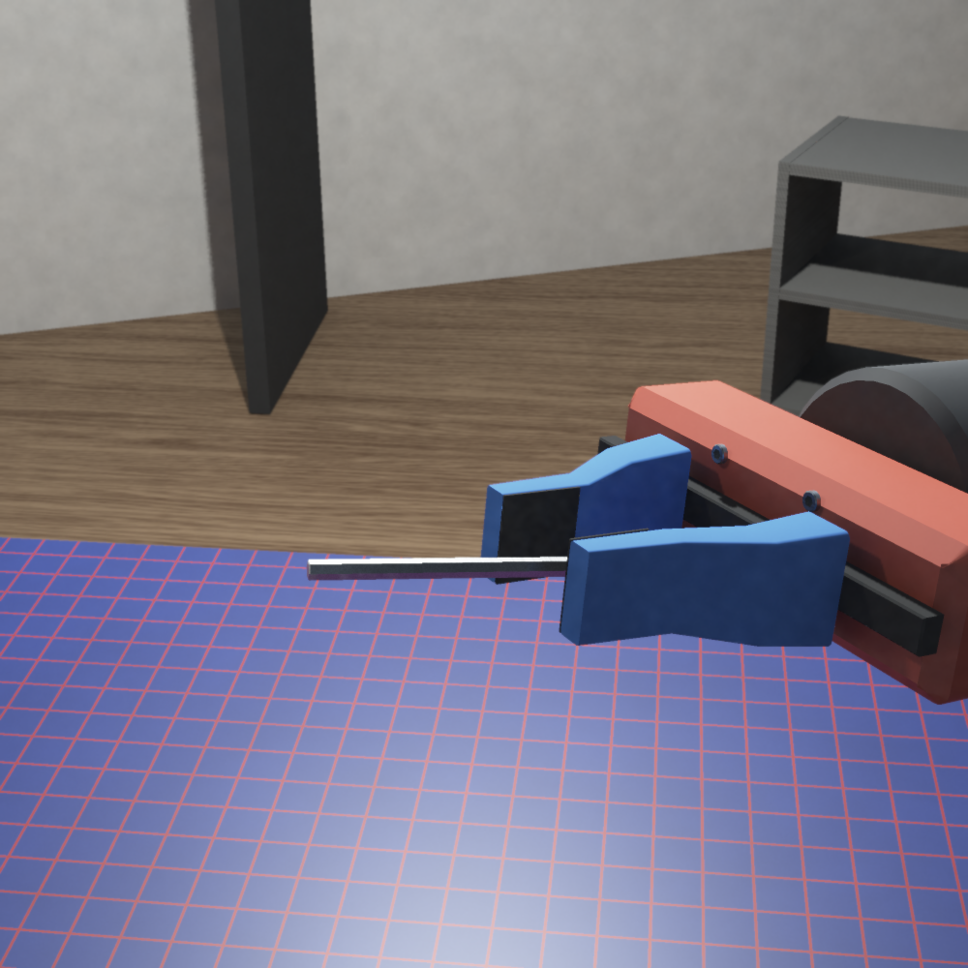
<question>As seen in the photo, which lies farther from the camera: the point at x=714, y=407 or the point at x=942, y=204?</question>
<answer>Looks like the point at x=942, y=204.</answer>
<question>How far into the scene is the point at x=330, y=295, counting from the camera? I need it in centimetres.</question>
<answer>Approximately 325.5cm.</answer>
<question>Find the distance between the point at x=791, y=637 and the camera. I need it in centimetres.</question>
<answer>Estimated at 34.8cm.</answer>
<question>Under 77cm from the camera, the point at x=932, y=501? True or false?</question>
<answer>True</answer>
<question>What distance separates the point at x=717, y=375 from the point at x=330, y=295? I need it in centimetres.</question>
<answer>My estimate is 84.6cm.</answer>
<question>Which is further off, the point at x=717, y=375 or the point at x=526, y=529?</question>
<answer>The point at x=717, y=375 is the more distant one.</answer>
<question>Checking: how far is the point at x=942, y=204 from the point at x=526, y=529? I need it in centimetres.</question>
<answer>Roughly 344.8cm in a straight line.</answer>
